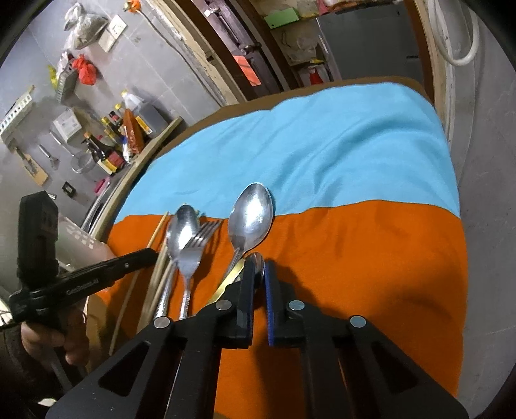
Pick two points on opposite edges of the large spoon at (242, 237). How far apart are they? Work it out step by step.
Physical size ≈ 8.1 cm
Edge pixels: (225, 277), (265, 187)
Size in the image = √((265 - 225)² + (277 - 187)²) = 98 px
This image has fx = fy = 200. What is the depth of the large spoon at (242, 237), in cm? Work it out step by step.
Depth = focal length · physical size / size in the image = 200 · 8.1 / 98 = 16.5 cm
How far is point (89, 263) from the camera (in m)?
0.200
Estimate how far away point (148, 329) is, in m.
0.060
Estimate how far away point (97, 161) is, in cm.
71.9
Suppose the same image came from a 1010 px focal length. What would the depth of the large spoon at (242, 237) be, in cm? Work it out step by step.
Depth = focal length · physical size / size in the image = 1010 · 8.1 / 98 = 83.5 cm
